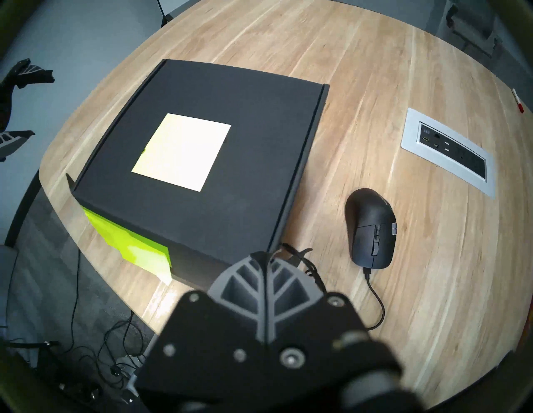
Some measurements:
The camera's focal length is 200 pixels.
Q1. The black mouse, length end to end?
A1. 12.2 centimetres or so.

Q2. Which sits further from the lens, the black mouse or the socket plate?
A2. The socket plate is more distant.

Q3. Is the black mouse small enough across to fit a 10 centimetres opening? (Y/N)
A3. Y.

